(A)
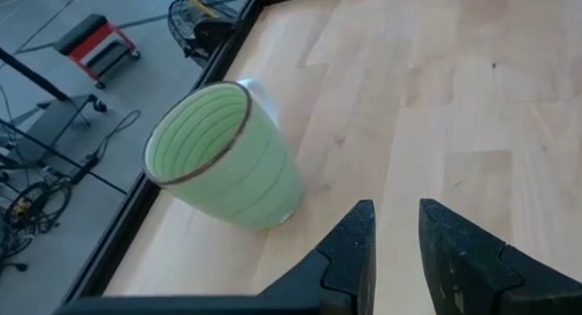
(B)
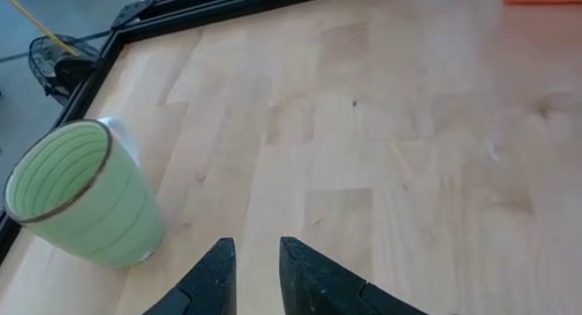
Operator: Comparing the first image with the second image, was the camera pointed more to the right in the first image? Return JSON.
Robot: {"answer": "no"}
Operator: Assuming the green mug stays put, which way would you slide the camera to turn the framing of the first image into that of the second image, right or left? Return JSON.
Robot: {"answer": "right"}
